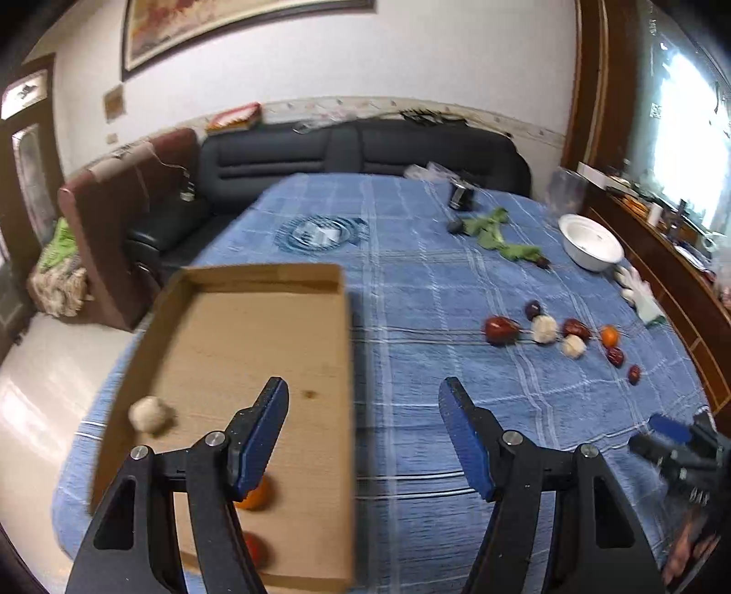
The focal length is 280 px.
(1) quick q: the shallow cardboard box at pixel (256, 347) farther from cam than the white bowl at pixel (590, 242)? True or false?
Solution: False.
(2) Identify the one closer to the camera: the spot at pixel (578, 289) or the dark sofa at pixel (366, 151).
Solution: The spot at pixel (578, 289) is closer to the camera.
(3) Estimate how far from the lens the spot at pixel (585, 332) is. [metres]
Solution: Roughly 0.271 metres from the viewpoint.
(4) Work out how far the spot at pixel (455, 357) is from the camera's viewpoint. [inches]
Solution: Roughly 10.7 inches.
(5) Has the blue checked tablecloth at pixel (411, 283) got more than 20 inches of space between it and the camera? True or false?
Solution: False.
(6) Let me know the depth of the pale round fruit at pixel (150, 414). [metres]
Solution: Roughly 0.174 metres from the viewpoint.
